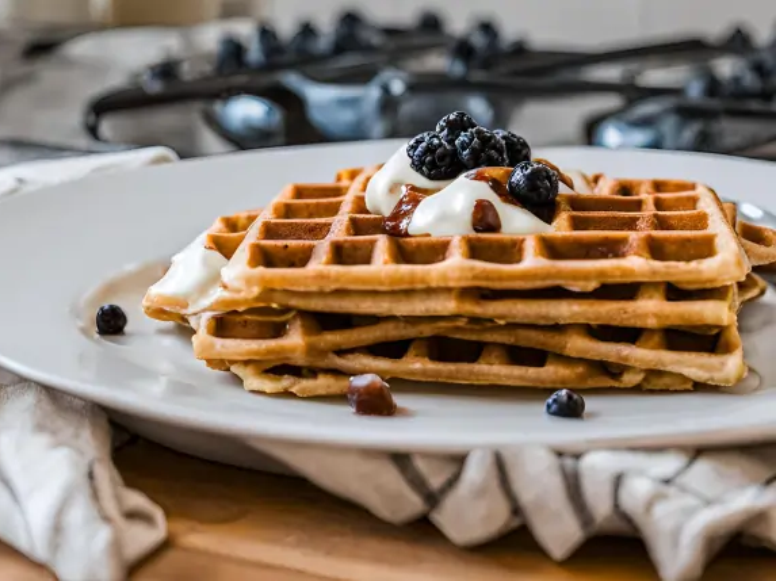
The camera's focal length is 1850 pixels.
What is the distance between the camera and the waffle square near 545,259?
0.463 metres
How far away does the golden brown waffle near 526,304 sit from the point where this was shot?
0.460 metres
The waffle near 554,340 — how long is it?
0.137 metres
